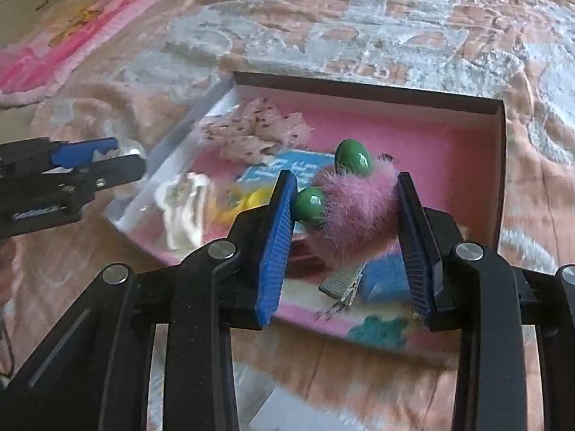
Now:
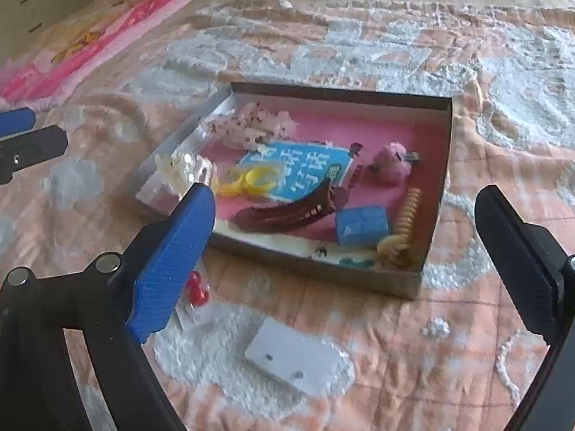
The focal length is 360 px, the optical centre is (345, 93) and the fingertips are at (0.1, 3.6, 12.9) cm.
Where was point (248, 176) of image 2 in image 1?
[251, 199]
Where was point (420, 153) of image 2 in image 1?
[463, 170]
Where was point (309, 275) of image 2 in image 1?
[327, 336]
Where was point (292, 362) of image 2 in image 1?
out of view
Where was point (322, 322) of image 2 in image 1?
[341, 393]
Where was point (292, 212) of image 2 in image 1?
[306, 253]
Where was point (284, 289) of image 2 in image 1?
[296, 350]
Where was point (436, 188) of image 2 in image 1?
[486, 221]
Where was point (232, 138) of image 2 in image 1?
[231, 150]
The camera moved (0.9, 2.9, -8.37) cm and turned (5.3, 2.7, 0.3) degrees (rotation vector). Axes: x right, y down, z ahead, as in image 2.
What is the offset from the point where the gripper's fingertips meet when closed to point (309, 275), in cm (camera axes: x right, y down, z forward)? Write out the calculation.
Match in image 1: (327, 336)
Lens distortion: too large to triangulate
Estimated depth ≈ 25.8 cm
Right of the camera ≈ -2.8 cm
Down from the camera ≈ 14.4 cm
From the fingertips = (right, down, depth) - fingertips = (-2.8, 14.4, 25.8) - (0.1, 3.6, 12.9) = (-2.9, 10.8, 12.9) cm
If I closed now, would that point be between the fingertips? no
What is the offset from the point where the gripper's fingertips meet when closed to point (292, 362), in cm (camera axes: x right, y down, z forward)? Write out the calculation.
Match in image 1: out of view, so can't triangulate
Estimated depth ≈ 20.2 cm
Right of the camera ≈ -3.8 cm
Down from the camera ≈ 19.3 cm
From the fingertips = (right, down, depth) - fingertips = (-3.8, 19.3, 20.2) - (0.1, 3.6, 12.9) = (-3.9, 15.7, 7.3) cm
If I closed now, would that point be between the fingertips? no
